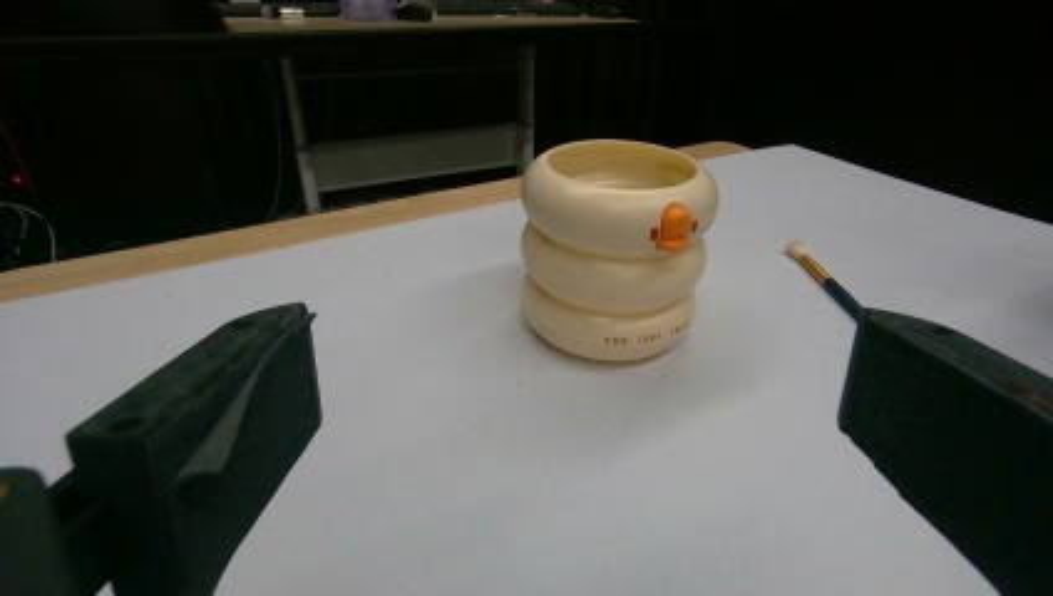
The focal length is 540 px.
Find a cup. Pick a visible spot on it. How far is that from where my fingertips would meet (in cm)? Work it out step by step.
Where the fingertips would meet: pixel (573, 334), depth ≈ 11.4 cm
Cup: pixel (617, 249), depth ≈ 25.5 cm
Forward = object depth - fingertip depth = 25.5 - 11.4 = 14.1 cm
Right of the fingertips ≈ 3.3 cm
Down from the fingertips ≈ -3.1 cm
Straight-line distance = √(forward² + right² + down²) = √(14.1² + 3.3² + (-3.1)²) = 14.8 cm
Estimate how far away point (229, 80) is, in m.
1.47
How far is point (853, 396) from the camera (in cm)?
8.5
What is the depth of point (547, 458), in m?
0.24
